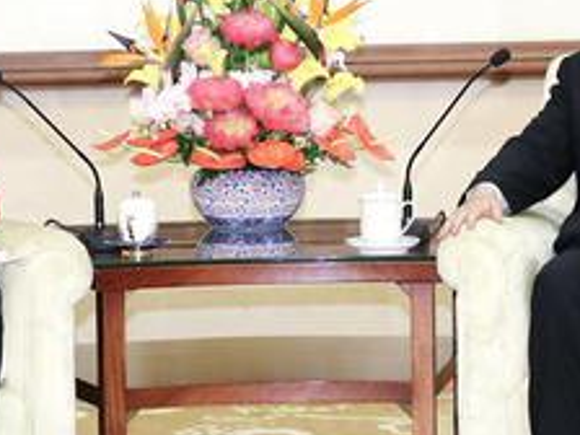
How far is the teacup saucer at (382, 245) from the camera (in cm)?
531.6
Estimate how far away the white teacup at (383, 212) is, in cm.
532.8
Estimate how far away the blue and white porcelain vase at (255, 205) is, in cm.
541.8
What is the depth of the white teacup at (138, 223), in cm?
544.5
